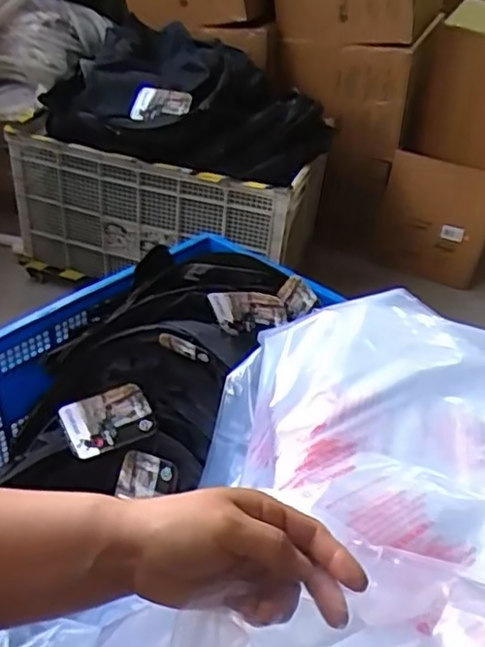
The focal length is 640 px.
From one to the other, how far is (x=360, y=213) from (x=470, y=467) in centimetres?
169.8

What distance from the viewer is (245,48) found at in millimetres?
1735

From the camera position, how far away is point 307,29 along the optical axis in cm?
180.5

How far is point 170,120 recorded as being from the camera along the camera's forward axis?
1.658 metres

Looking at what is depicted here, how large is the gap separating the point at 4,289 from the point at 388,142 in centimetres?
142.8

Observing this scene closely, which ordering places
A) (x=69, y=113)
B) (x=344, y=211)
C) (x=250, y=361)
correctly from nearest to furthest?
(x=250, y=361), (x=69, y=113), (x=344, y=211)

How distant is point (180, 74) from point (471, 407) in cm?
112.7

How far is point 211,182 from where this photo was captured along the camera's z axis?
5.997ft

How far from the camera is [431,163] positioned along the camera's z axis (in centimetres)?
230.5

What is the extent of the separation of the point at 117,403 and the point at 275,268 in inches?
19.25

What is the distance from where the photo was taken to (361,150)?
2273mm

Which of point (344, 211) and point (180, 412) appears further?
point (344, 211)

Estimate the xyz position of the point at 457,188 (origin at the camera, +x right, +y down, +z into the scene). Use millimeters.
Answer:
(792, -497, 2371)

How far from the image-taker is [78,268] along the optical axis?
2.113 metres

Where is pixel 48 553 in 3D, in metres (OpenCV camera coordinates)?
(-0.119, 0.141, 0.397)

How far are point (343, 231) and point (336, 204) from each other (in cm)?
14.2

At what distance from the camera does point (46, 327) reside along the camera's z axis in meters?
1.351

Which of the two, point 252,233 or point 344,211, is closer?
point 252,233

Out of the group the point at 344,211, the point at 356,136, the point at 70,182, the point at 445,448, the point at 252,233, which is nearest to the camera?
the point at 445,448

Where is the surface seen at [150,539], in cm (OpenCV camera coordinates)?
(-5.5, 13.0, 38.9)

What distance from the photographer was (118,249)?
6.646 feet

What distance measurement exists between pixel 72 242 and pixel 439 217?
4.601ft

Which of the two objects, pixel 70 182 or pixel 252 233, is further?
pixel 252 233
